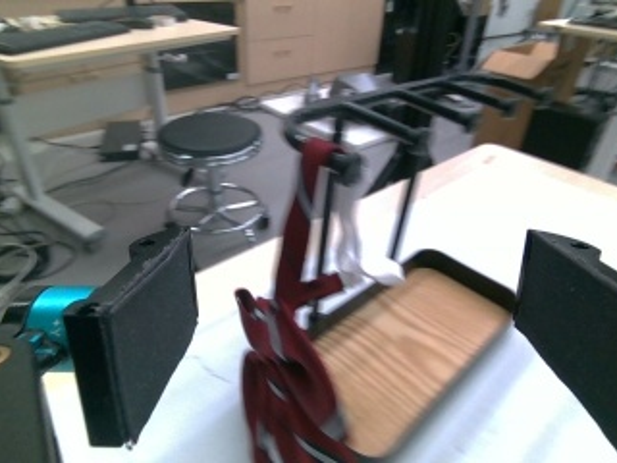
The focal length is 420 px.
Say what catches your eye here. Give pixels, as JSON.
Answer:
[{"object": "striped bow tie", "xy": [286, 384]}]

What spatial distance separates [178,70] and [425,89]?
8.572ft

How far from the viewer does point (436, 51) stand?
4.405 feet

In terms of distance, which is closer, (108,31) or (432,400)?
(432,400)

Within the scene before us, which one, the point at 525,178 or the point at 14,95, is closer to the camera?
the point at 525,178

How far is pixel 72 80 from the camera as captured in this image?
62.66 inches

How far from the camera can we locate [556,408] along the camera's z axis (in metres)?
0.287

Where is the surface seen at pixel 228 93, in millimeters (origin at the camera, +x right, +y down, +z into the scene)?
(-537, -926, 2820)

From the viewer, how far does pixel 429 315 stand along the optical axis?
1.127 ft

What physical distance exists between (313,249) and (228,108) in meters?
2.498

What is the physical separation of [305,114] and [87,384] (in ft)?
0.511

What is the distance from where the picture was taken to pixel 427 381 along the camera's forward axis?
0.954 feet

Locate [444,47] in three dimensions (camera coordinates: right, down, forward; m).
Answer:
(0.444, -0.601, 1.354)

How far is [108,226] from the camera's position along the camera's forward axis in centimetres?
157.6

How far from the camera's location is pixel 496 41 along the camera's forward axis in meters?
3.691

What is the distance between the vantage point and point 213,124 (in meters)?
1.326

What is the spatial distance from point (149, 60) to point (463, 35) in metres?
2.606

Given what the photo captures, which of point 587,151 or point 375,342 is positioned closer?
point 375,342
